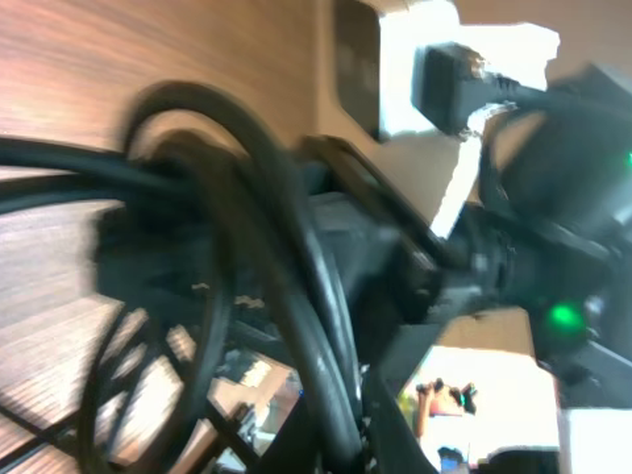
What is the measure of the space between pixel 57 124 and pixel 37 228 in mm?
81

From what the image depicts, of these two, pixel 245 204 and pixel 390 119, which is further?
pixel 390 119

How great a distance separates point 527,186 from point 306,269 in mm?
137

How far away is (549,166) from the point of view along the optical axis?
6.49 inches

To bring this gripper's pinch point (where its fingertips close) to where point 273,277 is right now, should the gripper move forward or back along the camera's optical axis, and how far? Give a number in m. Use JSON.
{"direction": "back", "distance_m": 0.022}

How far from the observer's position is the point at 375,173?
0.162 metres

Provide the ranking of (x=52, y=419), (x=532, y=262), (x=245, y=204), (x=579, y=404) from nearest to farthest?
(x=245, y=204)
(x=532, y=262)
(x=579, y=404)
(x=52, y=419)

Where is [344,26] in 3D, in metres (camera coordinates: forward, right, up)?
(0.139, 0.009, 0.069)

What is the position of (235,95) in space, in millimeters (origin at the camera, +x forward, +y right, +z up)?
(593, -109, 193)

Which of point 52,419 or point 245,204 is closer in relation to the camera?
point 245,204

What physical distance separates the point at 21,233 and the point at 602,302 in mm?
365

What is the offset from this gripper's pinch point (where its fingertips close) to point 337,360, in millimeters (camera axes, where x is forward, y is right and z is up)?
(-23, -3, 13)

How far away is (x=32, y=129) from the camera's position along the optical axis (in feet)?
1.051

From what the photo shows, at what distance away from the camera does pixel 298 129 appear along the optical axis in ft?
2.723

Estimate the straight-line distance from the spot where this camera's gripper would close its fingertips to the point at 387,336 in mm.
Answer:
57

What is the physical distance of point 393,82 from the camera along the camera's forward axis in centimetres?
12.6

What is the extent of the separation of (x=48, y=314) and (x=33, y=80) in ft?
0.563

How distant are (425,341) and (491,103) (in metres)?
0.083

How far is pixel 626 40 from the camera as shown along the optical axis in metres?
0.733

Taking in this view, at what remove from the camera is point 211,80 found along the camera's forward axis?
1.757ft

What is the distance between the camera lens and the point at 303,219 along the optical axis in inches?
3.02

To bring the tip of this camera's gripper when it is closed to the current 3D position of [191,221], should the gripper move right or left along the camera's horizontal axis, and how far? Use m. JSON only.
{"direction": "left", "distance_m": 0.042}

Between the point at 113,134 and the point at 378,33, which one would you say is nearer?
the point at 378,33

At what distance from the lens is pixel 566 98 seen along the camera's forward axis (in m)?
0.154

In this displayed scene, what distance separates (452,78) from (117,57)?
1.203 ft

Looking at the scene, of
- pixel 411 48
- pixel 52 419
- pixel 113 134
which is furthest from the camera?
pixel 113 134

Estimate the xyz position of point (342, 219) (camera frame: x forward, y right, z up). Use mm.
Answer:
(131, 8, 5)
